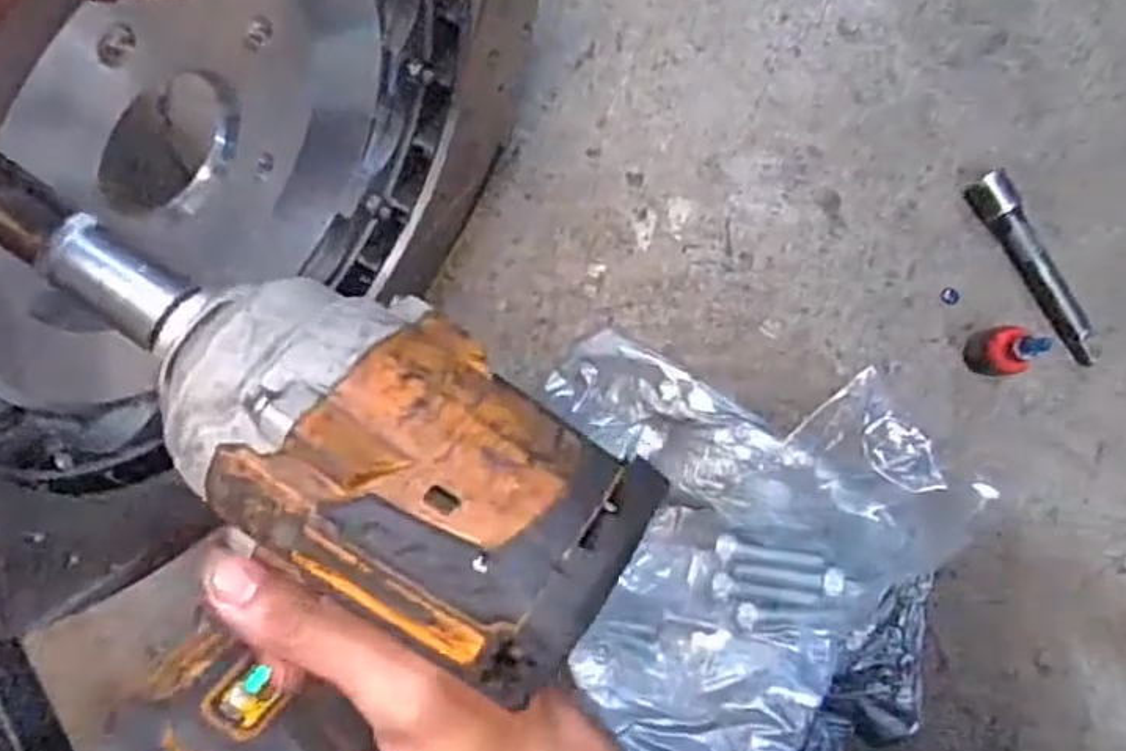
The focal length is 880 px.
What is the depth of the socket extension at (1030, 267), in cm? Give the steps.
Endpoints: (978, 177), (1097, 357)
Real span: about 12.2 cm
Apparent span = sqrt((1097 - 978)^2 + (357 - 177)^2) = 216 px
Distance = focal length * real span / apparent span = 880 * 12.2 / 216 = 49.7 cm
